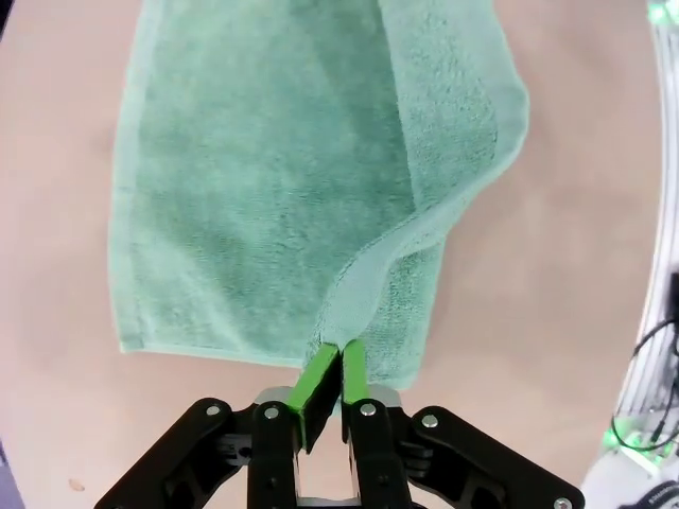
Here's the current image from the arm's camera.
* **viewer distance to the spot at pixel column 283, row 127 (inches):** 9.0
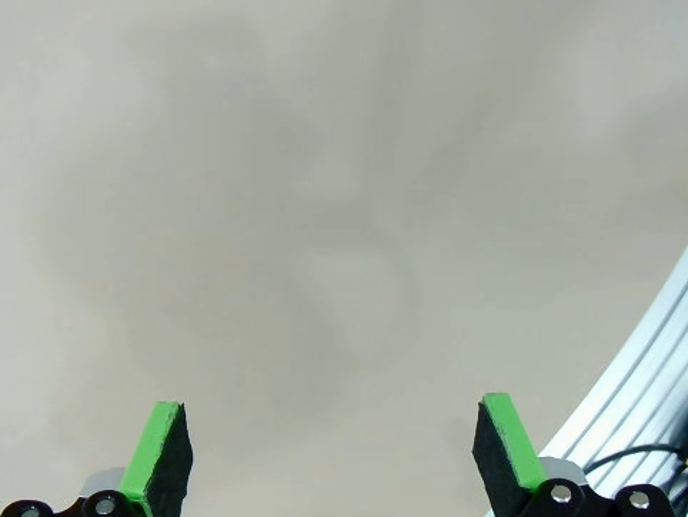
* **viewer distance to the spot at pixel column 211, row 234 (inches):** 12.1
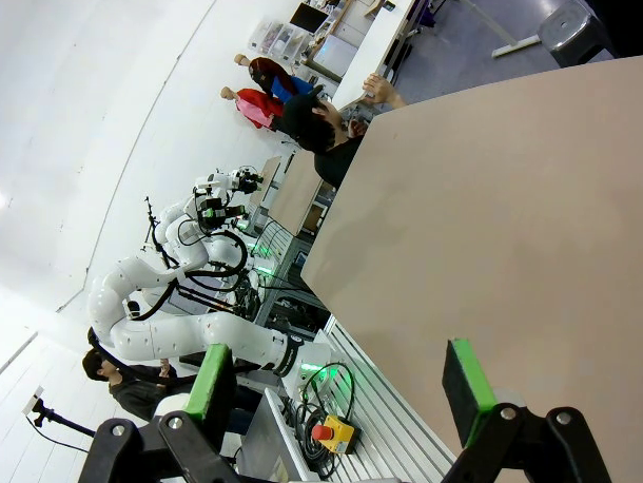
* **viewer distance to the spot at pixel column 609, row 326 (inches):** 12.3
